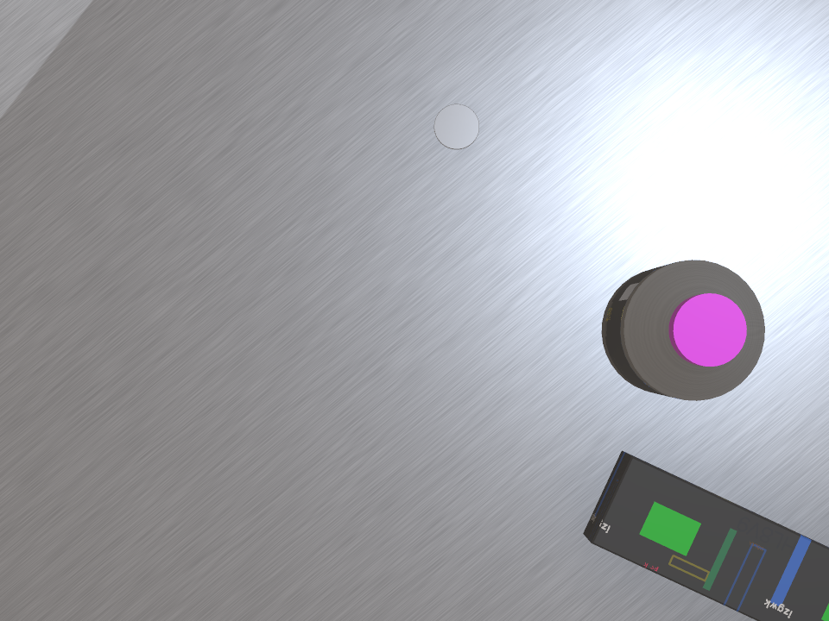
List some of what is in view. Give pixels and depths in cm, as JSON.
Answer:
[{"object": "coin", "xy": [456, 127], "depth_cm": 82.7}]

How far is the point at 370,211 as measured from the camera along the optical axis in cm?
82.8

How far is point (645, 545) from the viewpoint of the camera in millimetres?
786

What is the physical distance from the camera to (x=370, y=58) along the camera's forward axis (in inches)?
32.65

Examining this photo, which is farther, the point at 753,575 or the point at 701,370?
the point at 753,575

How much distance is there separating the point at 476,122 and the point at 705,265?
149 mm

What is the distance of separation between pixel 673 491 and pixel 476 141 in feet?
0.630

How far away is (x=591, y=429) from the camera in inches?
32.54

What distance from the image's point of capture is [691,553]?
78.6cm

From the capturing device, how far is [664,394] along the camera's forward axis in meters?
0.749

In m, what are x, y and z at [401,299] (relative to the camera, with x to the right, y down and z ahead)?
(-0.006, -0.005, 0.828)

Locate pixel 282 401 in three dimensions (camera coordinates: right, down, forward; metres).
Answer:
(-0.063, 0.044, 0.827)

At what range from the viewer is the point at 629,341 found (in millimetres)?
736

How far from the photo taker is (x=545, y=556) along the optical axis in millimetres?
826

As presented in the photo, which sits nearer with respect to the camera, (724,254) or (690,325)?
(690,325)

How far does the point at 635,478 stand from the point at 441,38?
0.757 feet

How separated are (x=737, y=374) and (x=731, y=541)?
0.314ft
